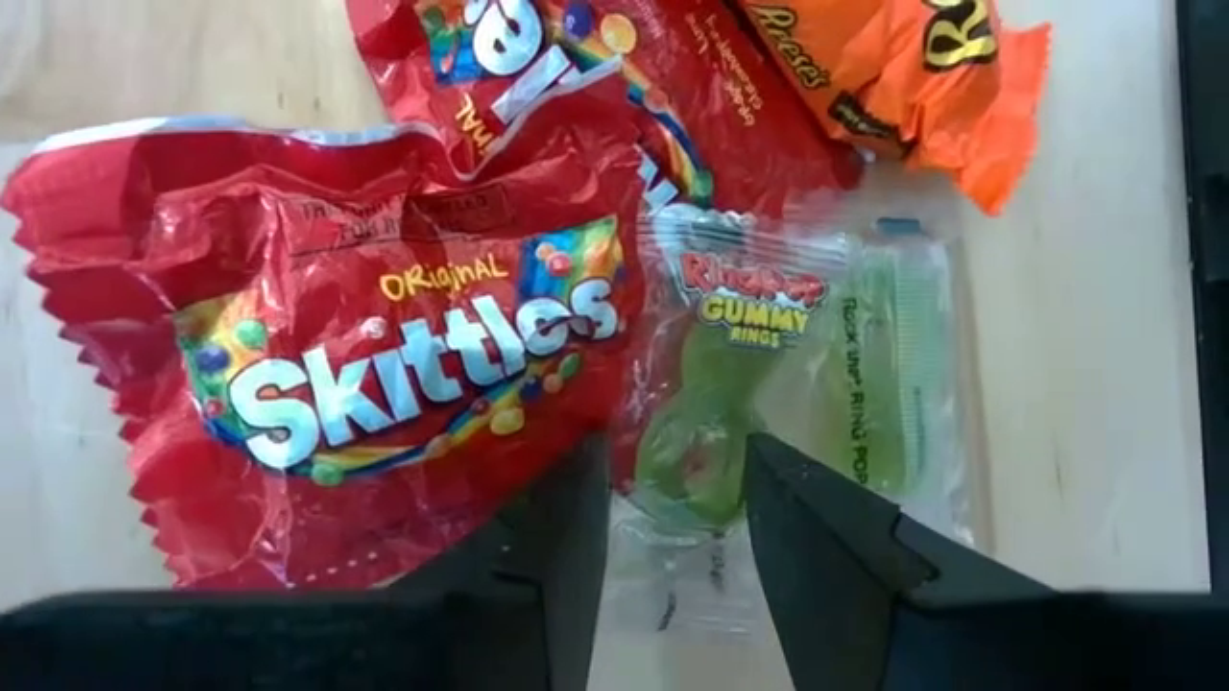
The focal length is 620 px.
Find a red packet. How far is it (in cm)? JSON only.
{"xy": [348, 309], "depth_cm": 7.7}
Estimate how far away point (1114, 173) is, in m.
0.127
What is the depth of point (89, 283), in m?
0.072
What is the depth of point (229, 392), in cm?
7.5
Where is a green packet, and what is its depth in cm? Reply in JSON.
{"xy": [855, 357], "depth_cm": 10.9}
